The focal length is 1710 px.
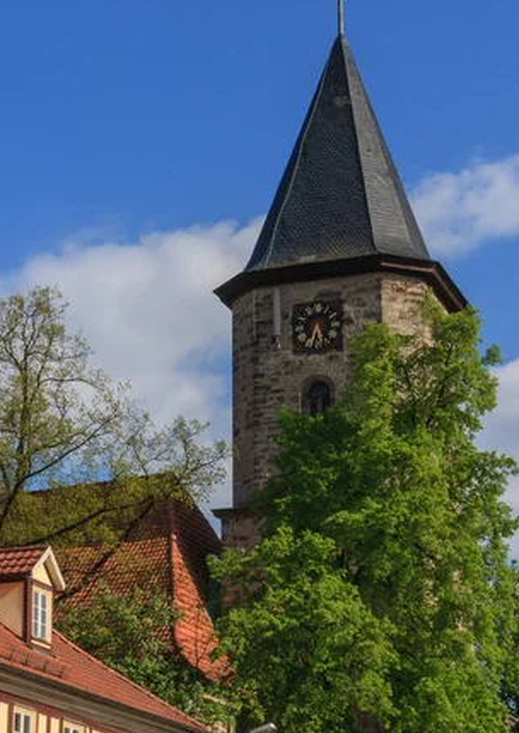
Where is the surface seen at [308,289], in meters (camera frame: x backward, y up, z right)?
(-37.54, 1.69, 1.07)

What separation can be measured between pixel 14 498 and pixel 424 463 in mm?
7646

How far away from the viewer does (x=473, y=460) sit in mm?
32448

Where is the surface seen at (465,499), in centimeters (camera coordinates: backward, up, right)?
(-3246, -253, 390)

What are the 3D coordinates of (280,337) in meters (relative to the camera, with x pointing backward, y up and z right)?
(-37.41, 0.64, 0.47)

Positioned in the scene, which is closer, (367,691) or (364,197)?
(367,691)

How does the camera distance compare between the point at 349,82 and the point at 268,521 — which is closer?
the point at 268,521

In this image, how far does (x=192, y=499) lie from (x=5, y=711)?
1191 cm

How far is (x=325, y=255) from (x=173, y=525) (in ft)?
22.7

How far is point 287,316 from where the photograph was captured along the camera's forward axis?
3755 centimetres

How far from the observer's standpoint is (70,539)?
3274 centimetres

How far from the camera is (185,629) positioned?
33108 millimetres

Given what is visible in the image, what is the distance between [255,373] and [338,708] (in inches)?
385

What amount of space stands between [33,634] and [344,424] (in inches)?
425

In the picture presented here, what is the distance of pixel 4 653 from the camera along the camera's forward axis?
22.1 m

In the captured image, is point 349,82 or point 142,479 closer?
point 142,479

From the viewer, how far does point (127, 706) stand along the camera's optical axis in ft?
79.8

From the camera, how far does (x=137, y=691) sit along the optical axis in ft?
87.5

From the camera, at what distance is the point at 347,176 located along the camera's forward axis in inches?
1551

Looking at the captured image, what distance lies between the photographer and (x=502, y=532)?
106ft

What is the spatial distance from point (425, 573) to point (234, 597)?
12.6 ft
